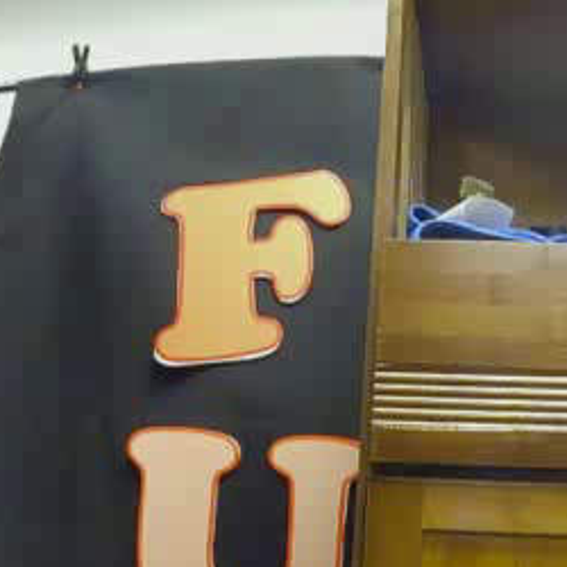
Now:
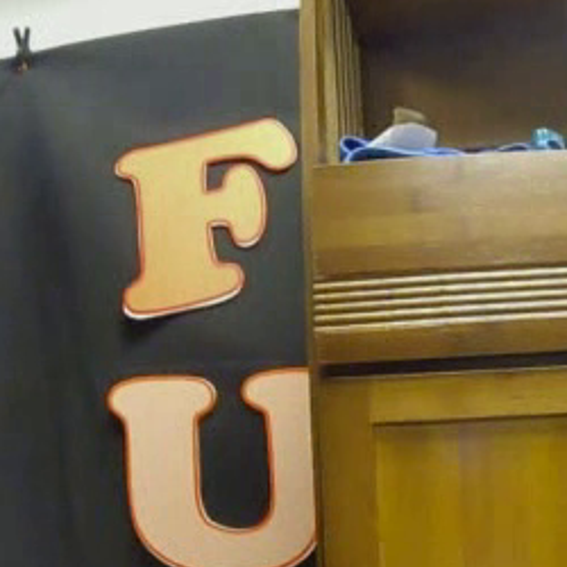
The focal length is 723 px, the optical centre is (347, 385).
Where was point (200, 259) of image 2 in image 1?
[239, 310]
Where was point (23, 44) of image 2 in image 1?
[81, 62]
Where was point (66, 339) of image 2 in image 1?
[91, 376]
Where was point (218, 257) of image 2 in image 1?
[258, 310]
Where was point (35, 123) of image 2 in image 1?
[84, 147]
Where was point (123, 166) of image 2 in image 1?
[170, 203]
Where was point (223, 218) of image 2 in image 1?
[267, 270]
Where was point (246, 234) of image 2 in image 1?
[289, 290]
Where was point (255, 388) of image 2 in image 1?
[282, 452]
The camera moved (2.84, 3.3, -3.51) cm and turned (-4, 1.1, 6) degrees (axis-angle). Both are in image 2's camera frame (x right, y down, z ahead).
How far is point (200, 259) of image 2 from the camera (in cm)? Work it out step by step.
Same point in image 1: (239, 310)
Lens distortion: too large to triangulate
Depth by eye ≈ 101.4 cm
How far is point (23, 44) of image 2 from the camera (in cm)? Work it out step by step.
Same point in image 1: (81, 62)
Lens distortion: too large to triangulate
Depth by eye ≈ 112.6 cm
